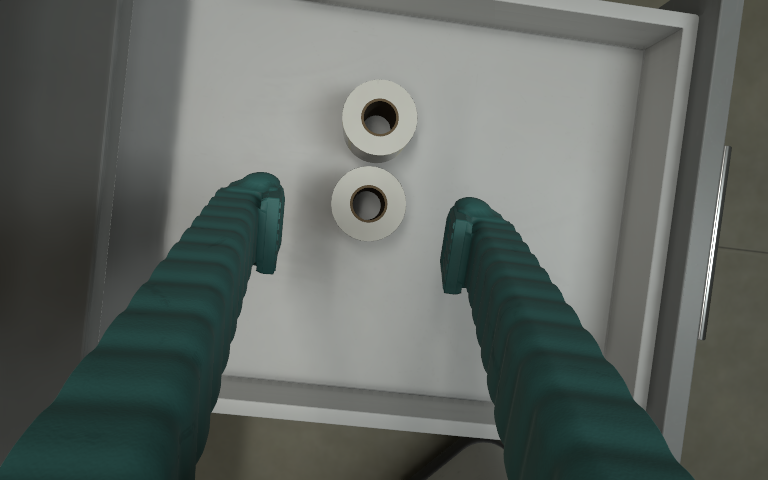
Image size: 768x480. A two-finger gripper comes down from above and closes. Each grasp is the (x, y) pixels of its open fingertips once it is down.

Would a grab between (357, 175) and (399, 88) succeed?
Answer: No

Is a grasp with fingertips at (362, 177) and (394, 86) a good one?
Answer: No

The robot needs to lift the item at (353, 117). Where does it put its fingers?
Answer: [[330, 108], [423, 138]]

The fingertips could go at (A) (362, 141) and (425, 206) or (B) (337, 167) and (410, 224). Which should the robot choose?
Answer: B

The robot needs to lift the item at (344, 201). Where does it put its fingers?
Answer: [[321, 199], [413, 209]]

